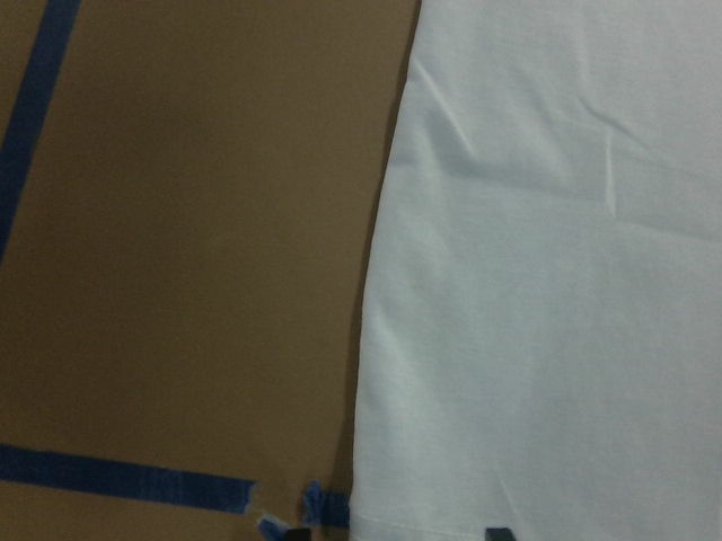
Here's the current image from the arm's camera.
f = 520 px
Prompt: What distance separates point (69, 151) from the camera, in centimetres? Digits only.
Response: 16.7

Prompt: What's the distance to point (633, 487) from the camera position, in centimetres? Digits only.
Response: 18.0

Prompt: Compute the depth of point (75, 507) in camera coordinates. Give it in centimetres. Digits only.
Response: 15.3

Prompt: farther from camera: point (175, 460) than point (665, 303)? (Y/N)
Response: N

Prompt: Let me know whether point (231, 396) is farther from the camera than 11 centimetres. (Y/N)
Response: Y

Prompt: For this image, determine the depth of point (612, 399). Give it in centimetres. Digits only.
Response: 18.3

